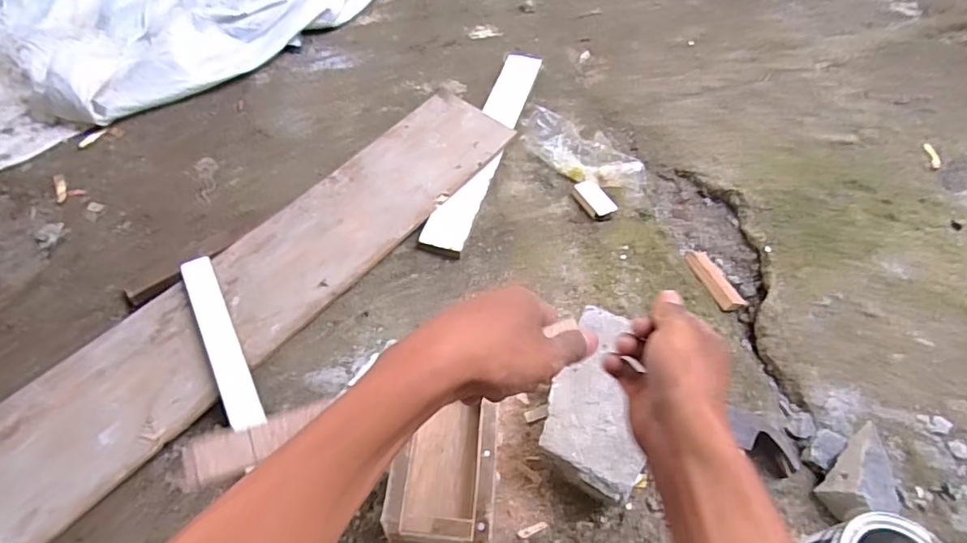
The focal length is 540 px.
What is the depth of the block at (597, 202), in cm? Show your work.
Edge pixels: (577, 183), (608, 217)
Actual size ≈ 7.6 cm
Apparent size = √((608 - 577)² + (217 - 183)²) = 46 px
Depth = focal length · actual size / apparent size = 540 · 7.6 / 46 = 89.2 cm
